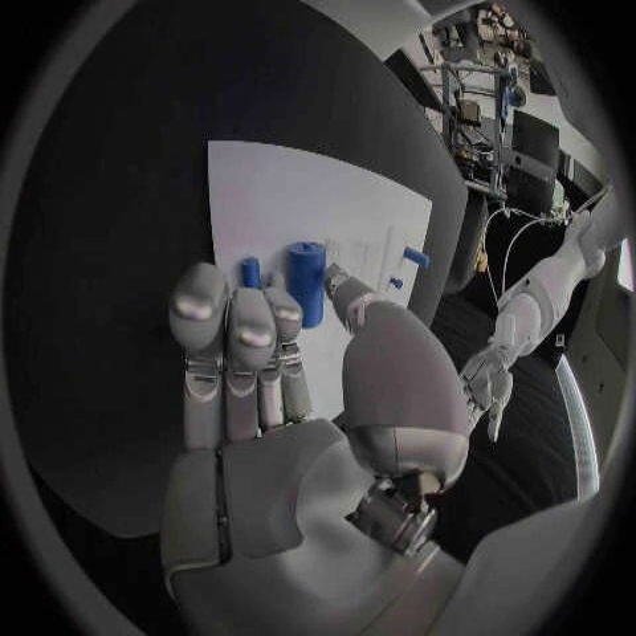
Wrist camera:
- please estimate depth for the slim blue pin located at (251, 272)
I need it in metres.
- It's roughly 0.124 metres from the lens.
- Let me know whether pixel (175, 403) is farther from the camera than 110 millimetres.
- Yes
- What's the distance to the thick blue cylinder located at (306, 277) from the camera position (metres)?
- Roughly 0.143 metres from the viewpoint.
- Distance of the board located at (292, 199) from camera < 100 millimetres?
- No
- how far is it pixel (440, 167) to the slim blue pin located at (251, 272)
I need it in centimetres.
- 41.3 centimetres or so.
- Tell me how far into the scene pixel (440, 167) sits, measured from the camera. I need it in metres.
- It's about 0.268 metres away.
